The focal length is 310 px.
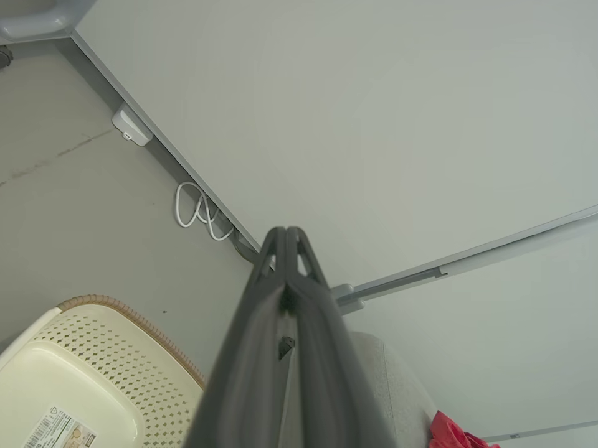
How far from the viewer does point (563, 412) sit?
114.2cm

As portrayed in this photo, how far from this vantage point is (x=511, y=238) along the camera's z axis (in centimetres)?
77.4

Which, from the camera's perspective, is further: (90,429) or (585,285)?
(585,285)

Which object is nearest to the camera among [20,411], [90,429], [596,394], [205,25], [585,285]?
[20,411]

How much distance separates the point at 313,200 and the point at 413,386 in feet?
1.55

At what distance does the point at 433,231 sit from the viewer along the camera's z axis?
78.6 centimetres

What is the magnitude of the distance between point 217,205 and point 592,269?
1000 millimetres

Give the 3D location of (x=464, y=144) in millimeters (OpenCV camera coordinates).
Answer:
(357, -171, 648)

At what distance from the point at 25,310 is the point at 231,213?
47.9 cm

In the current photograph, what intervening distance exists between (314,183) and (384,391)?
46.4 centimetres

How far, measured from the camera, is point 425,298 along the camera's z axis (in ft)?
3.04

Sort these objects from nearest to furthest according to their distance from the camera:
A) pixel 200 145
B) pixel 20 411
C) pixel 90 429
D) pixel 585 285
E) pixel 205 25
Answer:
pixel 20 411
pixel 90 429
pixel 205 25
pixel 200 145
pixel 585 285

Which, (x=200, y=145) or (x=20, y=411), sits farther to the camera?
(x=200, y=145)

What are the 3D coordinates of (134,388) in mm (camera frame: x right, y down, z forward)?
(-252, 253, 461)

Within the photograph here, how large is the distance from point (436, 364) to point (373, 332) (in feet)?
0.90

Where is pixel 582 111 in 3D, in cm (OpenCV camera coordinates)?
(56.5, -22.3, 57.9)

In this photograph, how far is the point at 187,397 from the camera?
45.3 cm

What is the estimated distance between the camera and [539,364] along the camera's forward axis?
1008 mm

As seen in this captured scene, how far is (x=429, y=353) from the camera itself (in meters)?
1.07

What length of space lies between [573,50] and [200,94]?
72.3 centimetres

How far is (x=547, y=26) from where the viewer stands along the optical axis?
1.663ft

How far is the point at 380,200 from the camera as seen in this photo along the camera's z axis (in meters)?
0.75

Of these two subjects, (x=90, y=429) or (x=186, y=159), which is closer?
(x=90, y=429)
